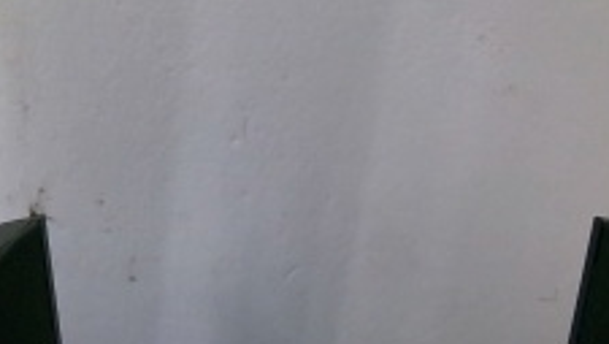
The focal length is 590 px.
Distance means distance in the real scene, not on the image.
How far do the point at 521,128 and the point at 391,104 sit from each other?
0.05 metres

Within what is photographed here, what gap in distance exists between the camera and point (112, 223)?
21.6 cm

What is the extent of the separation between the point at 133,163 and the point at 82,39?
1.83 inches

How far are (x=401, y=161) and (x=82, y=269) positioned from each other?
0.418ft

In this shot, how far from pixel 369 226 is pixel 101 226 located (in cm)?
10.1

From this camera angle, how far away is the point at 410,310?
0.23 m

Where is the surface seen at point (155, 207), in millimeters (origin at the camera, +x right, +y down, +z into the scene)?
(-56, 13, 215)

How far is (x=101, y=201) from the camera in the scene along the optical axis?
0.21 meters

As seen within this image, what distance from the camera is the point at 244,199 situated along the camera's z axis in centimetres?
21.6

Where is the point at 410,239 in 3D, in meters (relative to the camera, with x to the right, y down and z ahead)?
(0.039, 0.026, 0.222)

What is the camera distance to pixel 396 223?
221 mm

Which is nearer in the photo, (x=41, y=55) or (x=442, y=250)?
(x=41, y=55)

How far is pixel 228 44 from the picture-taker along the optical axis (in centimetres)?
20.6

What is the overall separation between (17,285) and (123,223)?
13.4cm

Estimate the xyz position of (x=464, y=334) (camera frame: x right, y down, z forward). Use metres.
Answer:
(0.063, 0.064, 0.230)

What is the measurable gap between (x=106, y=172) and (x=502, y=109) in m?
0.14

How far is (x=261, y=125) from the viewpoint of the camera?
0.21m

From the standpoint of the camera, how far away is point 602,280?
0.322 feet

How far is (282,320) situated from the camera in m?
0.23
